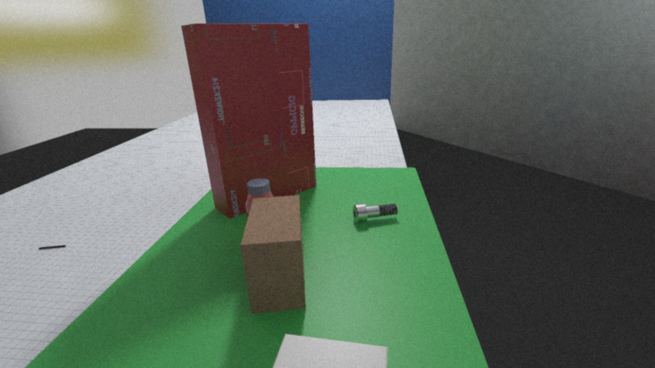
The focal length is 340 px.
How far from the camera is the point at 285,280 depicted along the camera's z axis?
0.362 metres

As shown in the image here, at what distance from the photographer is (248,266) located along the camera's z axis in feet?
1.149

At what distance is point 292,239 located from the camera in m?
0.345

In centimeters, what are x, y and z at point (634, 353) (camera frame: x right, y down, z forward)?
(122.6, 67.7, 134.3)

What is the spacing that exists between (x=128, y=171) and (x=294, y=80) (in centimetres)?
51.0

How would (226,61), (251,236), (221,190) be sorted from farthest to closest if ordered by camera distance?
(221,190) > (226,61) > (251,236)

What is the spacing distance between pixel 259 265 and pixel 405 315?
0.167m

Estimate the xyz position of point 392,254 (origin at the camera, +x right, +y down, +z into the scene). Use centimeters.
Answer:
(9.2, 9.9, 47.1)

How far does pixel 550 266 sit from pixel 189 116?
6.586 feet

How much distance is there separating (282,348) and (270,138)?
39.1cm

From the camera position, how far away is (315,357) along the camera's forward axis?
0.261 meters

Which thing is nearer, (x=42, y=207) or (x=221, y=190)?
(x=221, y=190)

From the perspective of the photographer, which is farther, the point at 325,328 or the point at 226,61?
the point at 226,61

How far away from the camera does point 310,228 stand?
0.542 meters

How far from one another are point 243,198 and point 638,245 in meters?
2.481

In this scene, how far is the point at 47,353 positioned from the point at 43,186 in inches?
22.39

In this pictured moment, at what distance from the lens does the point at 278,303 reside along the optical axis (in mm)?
373

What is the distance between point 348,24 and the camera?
1540 mm

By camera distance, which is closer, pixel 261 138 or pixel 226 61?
pixel 226 61

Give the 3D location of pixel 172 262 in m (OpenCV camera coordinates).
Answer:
(-0.218, 0.110, 0.471)

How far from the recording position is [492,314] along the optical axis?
155.3 centimetres

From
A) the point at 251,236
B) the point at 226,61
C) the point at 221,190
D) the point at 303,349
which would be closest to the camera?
the point at 303,349

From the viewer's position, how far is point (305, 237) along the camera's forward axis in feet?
1.702
